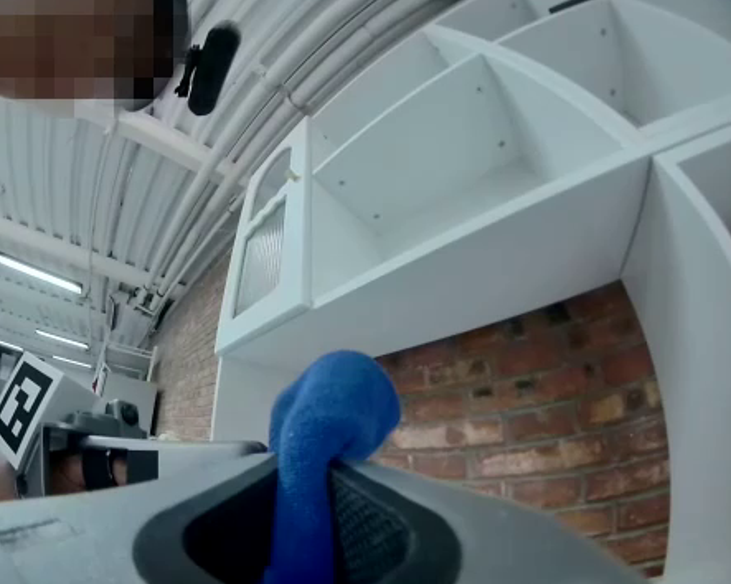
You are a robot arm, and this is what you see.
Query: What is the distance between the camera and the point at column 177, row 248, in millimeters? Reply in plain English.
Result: The point at column 177, row 248 is at a depth of 1817 millimetres.
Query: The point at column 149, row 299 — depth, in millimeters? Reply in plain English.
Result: In camera coordinates, the point at column 149, row 299 has a depth of 2284 millimetres.
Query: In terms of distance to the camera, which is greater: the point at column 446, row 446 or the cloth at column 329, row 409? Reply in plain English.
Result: Seen from the camera, of the point at column 446, row 446 and the cloth at column 329, row 409 the further one is the point at column 446, row 446.
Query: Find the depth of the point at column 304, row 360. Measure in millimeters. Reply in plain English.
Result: The distance between the camera and the point at column 304, row 360 comes out to 525 millimetres.
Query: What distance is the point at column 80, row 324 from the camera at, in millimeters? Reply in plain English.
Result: The photo places the point at column 80, row 324 at a depth of 2512 millimetres.
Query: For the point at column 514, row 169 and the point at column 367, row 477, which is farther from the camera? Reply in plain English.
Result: Given the point at column 514, row 169 and the point at column 367, row 477, the farther one from the lens is the point at column 514, row 169.
